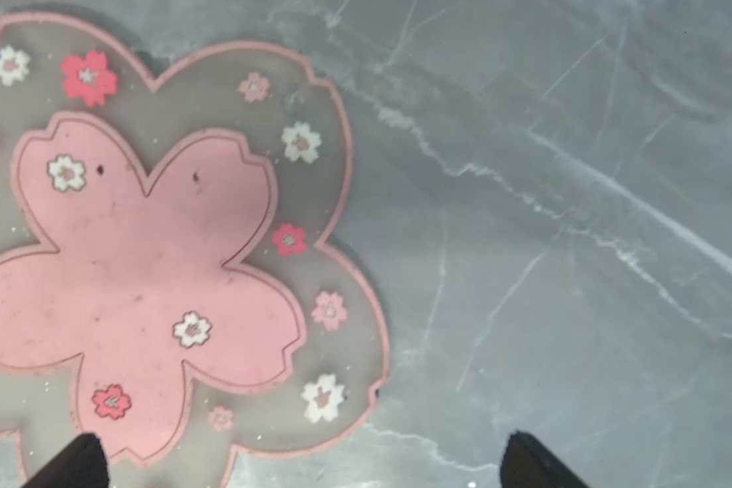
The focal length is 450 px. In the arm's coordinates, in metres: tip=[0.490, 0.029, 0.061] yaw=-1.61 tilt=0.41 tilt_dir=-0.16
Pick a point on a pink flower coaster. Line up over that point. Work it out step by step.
Pink flower coaster: at (127, 292)
Going straight down, the gripper lands at: (290, 364)
Error right in the picture ≈ -0.049 m
Error up in the picture ≈ 0.023 m
Picture right, in the arm's axes = (cos(yaw), sin(yaw)) = (cos(-1.61), sin(-1.61)) = (-0.039, -0.999)
Picture up, in the arm's axes = (-sin(yaw), cos(yaw)) = (0.999, -0.039)
Move = error right × picture right + error up × picture up = -0.049 × (-0.039, -0.999) + 0.023 × (0.999, -0.039) = (0.025, 0.048) m
Goal = tip + move = (0.490, 0.029) + (0.025, 0.048) = (0.515, 0.077) m
Length of the move = √(0.025² + 0.048²) = 0.054 m
Lined up to begin with (within 0.02 m)? 0.054 ≥ 0.02, so no
